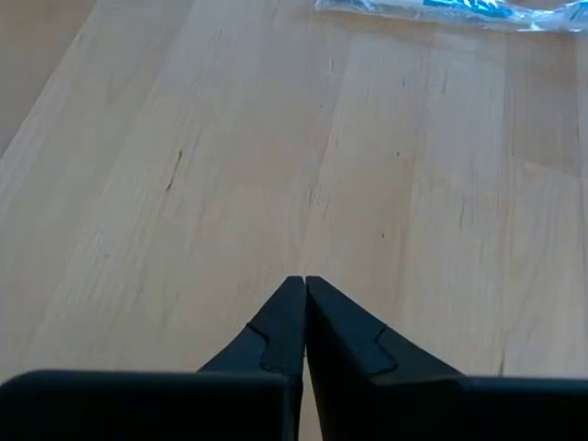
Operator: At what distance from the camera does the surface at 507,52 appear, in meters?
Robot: 0.256 meters
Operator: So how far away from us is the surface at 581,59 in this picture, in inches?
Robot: 10.5 inches
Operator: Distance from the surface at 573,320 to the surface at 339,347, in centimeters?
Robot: 17.8 centimeters
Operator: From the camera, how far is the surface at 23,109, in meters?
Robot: 0.176 meters
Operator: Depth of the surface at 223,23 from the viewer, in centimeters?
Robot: 21.8 centimeters
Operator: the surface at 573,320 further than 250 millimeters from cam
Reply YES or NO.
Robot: NO
